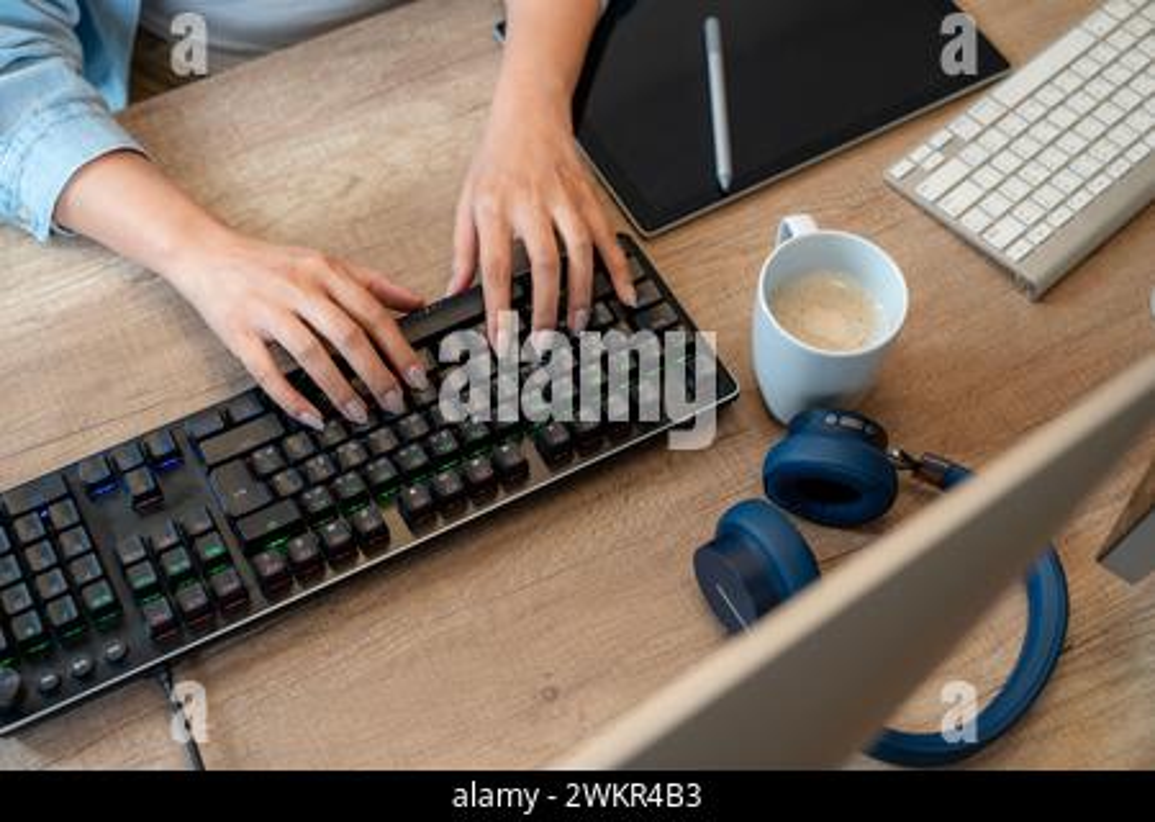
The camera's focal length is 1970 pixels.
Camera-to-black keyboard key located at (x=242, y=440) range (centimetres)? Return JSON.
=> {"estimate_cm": 107.7}
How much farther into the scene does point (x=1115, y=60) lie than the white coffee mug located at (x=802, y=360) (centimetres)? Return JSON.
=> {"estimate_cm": 17.1}
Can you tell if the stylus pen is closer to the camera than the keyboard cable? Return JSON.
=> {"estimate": false}
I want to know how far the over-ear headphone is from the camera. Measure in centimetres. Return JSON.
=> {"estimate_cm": 105.6}
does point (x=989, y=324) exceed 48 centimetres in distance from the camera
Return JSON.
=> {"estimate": true}
